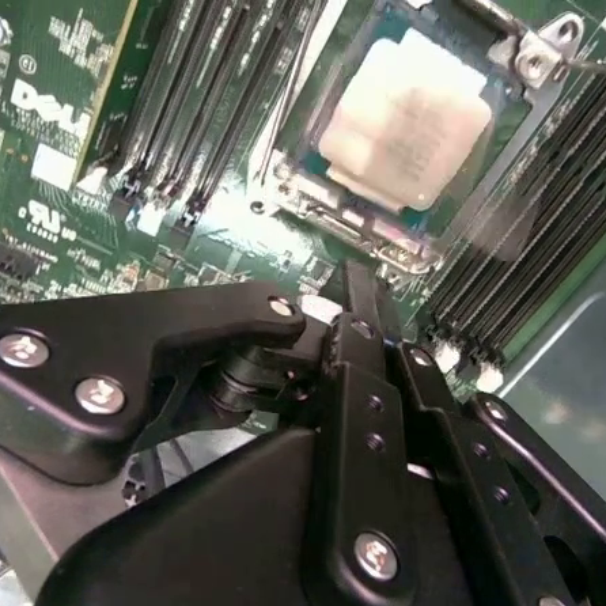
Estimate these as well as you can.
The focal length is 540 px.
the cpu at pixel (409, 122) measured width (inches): 1.7
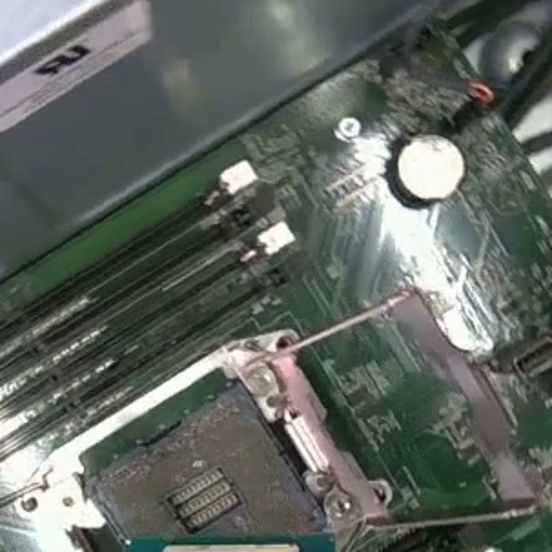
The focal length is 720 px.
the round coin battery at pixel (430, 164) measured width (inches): 0.9
